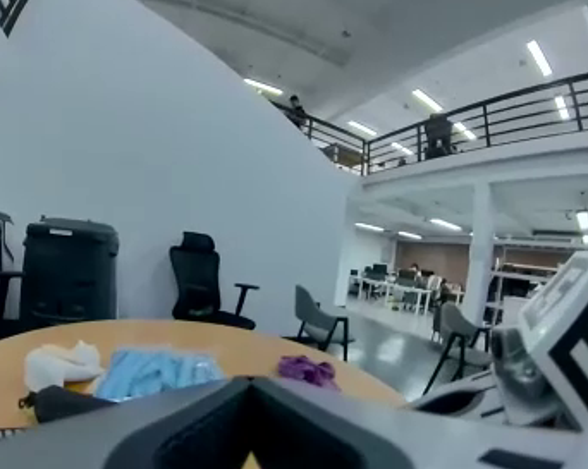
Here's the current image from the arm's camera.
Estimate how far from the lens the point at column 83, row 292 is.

About 118.1 centimeters.

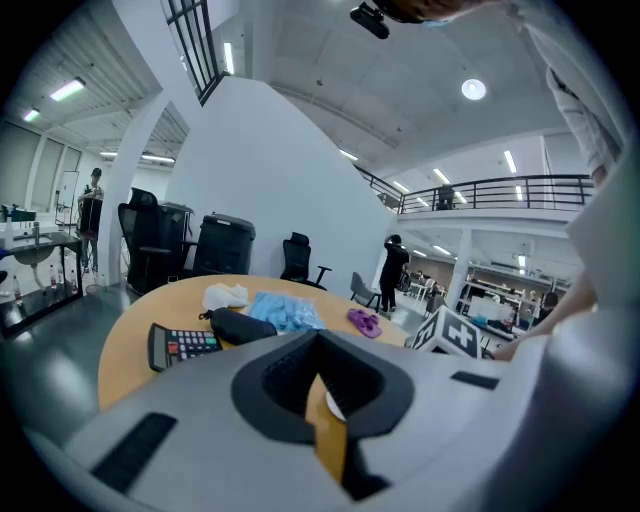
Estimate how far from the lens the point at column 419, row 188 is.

About 471.9 centimeters.

